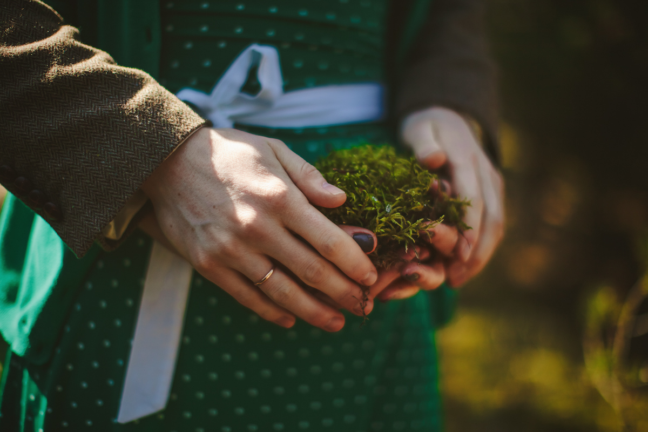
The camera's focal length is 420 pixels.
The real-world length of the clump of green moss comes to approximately 4.7 in.
